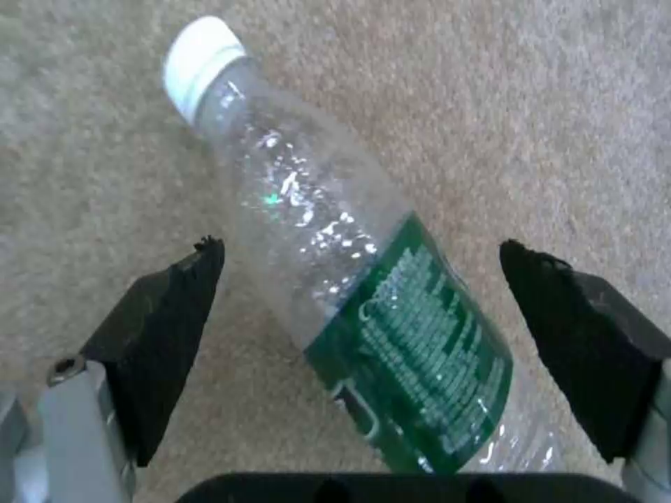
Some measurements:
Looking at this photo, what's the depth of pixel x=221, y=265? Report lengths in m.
The depth is 0.122 m.
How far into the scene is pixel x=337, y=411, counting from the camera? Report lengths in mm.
149 mm, roughly.
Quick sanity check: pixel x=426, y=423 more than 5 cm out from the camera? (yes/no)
Yes.
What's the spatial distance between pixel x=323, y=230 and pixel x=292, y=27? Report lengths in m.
Just about 0.094 m.
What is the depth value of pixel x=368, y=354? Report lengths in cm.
I'd say 10.3 cm.
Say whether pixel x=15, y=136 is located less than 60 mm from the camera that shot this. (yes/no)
No.
